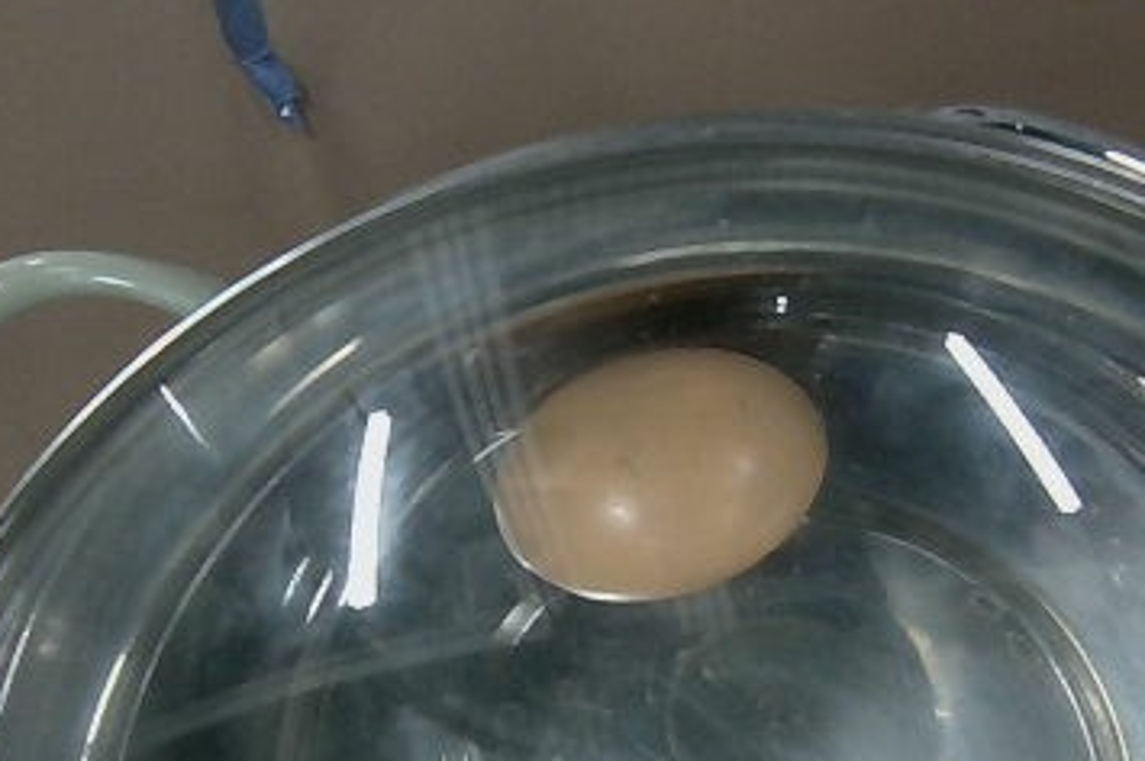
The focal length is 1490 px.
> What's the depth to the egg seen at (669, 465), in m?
0.249
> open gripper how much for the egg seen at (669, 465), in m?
0.058
